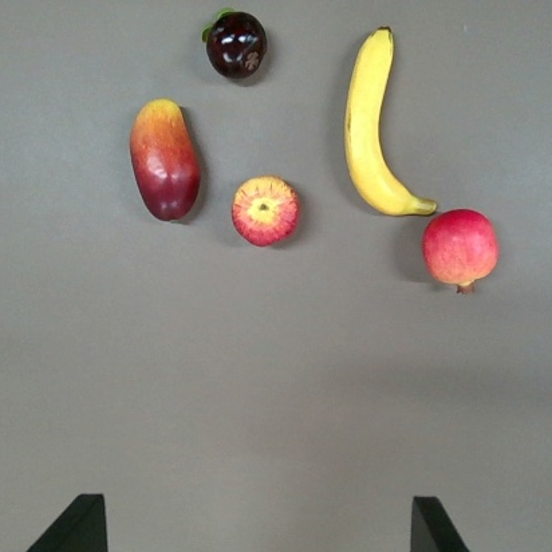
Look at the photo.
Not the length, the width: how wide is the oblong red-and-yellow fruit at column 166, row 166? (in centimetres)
roughly 6.4 centimetres

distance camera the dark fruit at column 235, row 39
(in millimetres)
roughly 500 millimetres

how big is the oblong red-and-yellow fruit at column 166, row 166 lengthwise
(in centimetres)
roughly 11.6 centimetres

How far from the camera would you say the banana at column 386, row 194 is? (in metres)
roughly 0.540 metres

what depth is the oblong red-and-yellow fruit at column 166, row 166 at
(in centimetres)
roughly 52.2 centimetres

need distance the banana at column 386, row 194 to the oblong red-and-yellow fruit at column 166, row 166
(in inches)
roughly 8.9 inches

